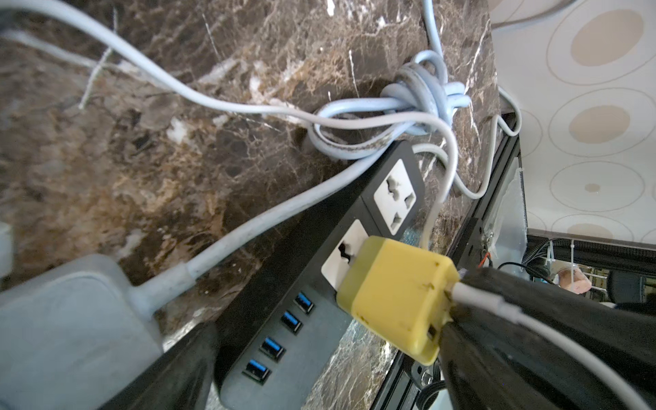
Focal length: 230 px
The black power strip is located 20 millimetres from the end effector's fingertips.
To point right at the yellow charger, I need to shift 30 millimetres to the right and 6 millimetres up.
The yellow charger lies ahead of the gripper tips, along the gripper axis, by 14 millimetres.
